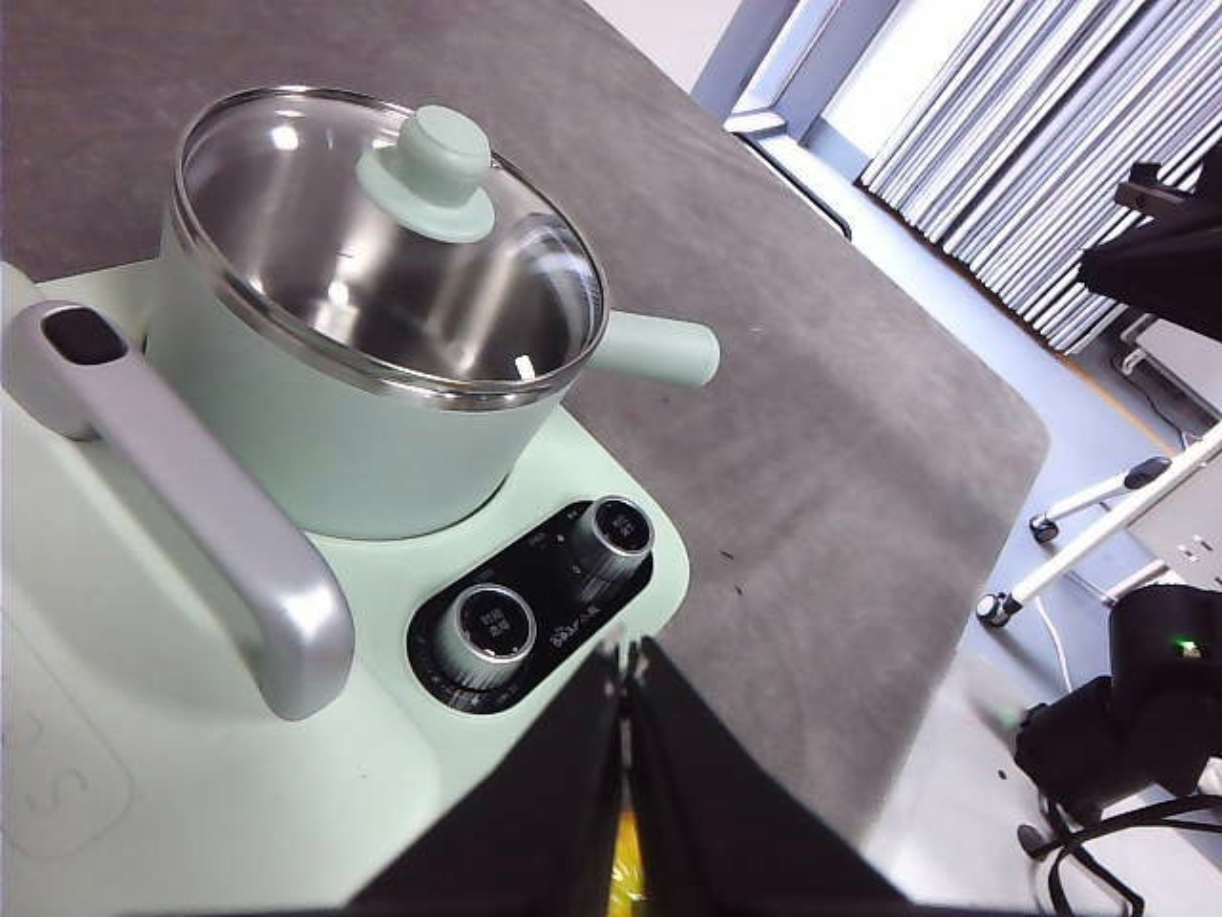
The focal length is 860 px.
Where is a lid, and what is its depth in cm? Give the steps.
Location: (358, 224)
Opposite edges: (173, 194), (603, 295)
Apparent span = √((603 − 173)² + (295 − 194)²) = 442 px
Real span ≈ 15.1 cm
Depth = focal length × real span / apparent span = 860 × 15.1 / 442 = 29.4 cm
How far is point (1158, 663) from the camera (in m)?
0.449
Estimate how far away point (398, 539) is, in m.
0.337
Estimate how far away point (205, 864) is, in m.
0.216
